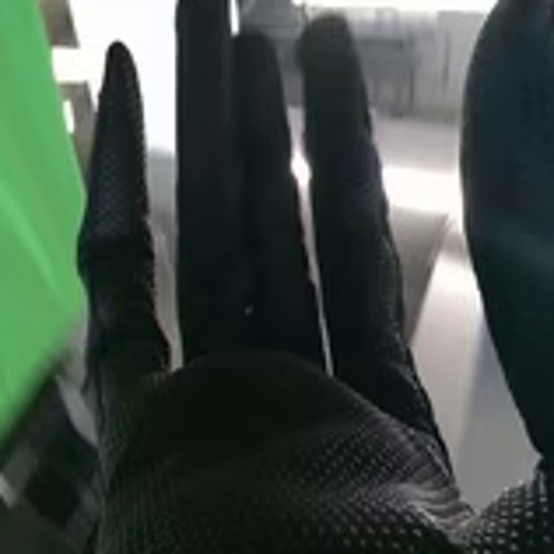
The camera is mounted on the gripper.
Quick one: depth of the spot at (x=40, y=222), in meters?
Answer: 1.327 m.
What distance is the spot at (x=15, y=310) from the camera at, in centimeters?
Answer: 131.9 cm.
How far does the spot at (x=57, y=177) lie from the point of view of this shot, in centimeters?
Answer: 134.8 cm.
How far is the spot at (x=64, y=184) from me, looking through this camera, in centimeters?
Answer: 137.4 cm.
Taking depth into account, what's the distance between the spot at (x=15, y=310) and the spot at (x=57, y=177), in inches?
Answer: 11.9 in.
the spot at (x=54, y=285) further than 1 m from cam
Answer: Yes.
